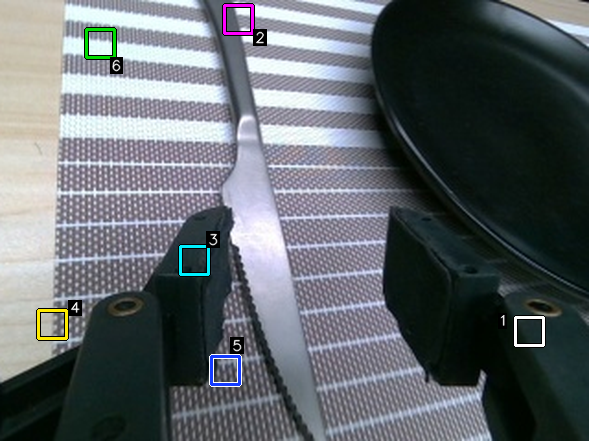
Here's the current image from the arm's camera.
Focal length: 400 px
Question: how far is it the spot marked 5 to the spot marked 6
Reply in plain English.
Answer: It's about 0.149 m.

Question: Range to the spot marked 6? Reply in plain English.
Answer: Depth: 0.172 m.

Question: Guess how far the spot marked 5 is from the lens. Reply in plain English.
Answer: It's roughly 0.123 m from the lens.

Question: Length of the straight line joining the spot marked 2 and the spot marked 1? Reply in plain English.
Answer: Just about 0.206 m.

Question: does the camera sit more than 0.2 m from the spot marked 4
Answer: no

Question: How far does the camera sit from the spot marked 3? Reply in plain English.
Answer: 0.077 m from the camera.

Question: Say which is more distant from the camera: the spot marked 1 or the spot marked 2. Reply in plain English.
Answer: The spot marked 2 is further away.

